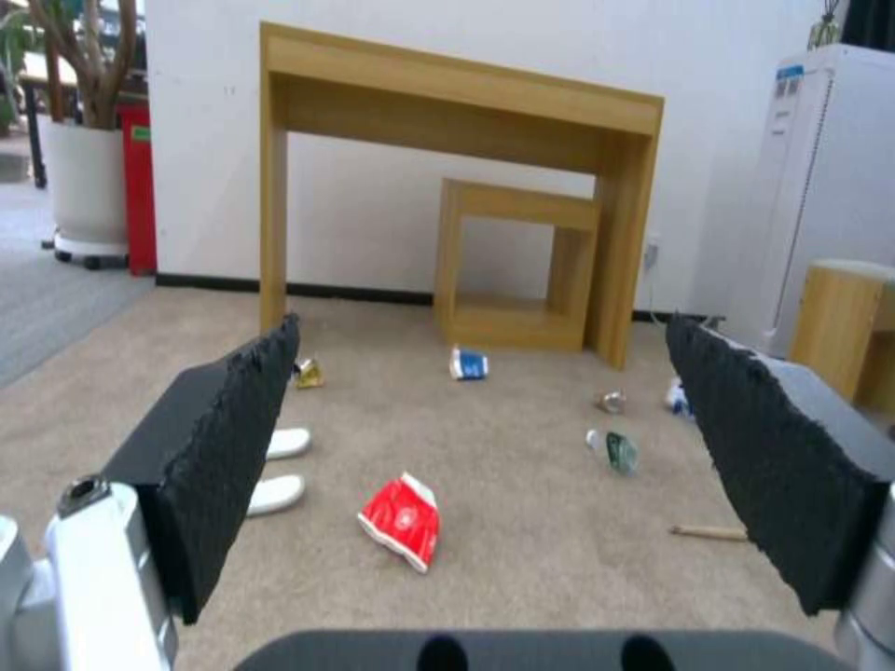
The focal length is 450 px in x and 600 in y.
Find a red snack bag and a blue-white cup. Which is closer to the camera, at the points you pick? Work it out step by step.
Red snack bag: pixel (403, 516), depth ≈ 81.8 cm
Blue-white cup: pixel (469, 363), depth ≈ 148.0 cm
Comparison: 81.8 < 148.0
Closer to the camera: red snack bag
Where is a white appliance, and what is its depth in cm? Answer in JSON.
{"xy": [821, 187], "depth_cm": 180.5}
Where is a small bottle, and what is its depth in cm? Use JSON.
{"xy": [617, 450], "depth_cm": 108.9}
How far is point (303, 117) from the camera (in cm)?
167.1
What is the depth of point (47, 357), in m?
1.28
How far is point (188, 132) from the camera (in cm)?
186.1
